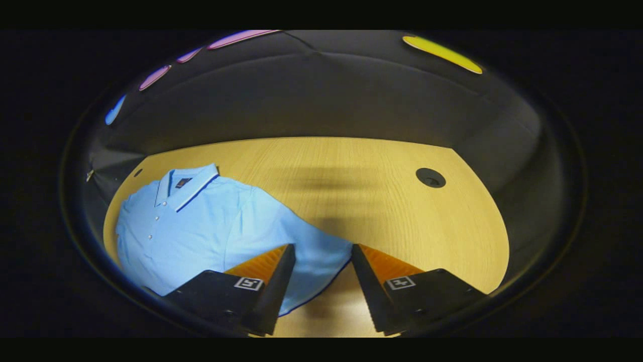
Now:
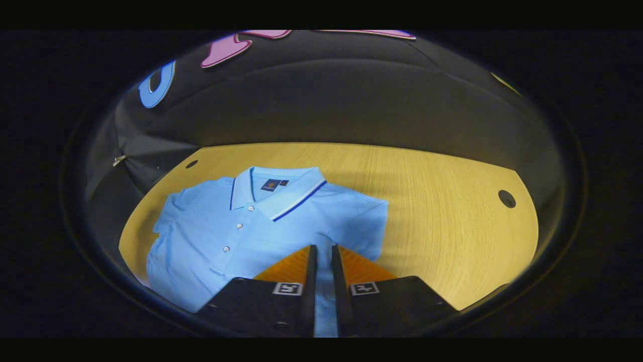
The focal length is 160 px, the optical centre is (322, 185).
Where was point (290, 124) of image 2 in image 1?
[203, 128]
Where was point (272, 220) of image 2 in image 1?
[176, 211]
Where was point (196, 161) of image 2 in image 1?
[141, 169]
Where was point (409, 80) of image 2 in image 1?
[292, 69]
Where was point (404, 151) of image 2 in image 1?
[304, 139]
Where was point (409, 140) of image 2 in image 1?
[308, 127]
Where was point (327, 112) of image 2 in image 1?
[227, 112]
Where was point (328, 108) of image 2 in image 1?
[227, 109]
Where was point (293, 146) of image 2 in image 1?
[209, 146]
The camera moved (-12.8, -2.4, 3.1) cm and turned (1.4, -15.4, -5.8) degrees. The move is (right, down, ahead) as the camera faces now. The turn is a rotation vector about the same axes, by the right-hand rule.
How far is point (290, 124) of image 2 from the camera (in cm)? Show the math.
Match in image 1: (203, 128)
Lens distortion: too large to triangulate
Estimated depth ≈ 37.9 cm
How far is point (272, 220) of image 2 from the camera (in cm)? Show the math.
Match in image 1: (176, 211)
Lens distortion: too large to triangulate
Estimated depth ≈ 22.2 cm
